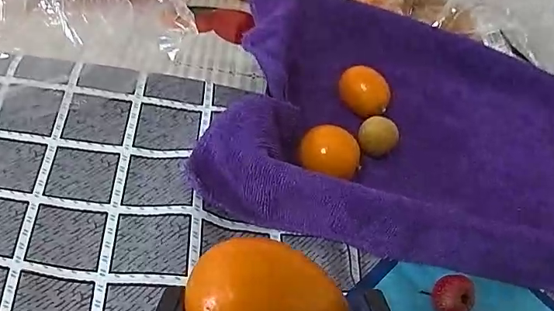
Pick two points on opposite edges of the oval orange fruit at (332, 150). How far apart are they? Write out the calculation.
Physical span ≈ 3.4 cm
Opposite edges: (300, 141), (360, 158)
Span in the image = √((360 - 300)² + (158 - 141)²) = 62 px
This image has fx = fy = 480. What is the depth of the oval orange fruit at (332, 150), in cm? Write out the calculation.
Distance from the camera = focal length · physical span / span in the image = 480 · 3.4 / 62 = 26.3 cm
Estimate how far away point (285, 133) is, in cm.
25.5
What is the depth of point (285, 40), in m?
0.301
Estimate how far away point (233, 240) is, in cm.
11.5
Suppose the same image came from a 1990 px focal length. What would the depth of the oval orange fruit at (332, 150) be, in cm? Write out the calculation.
Distance from the camera = focal length · physical span / span in the image = 1990 · 3.4 / 62 = 109.1 cm
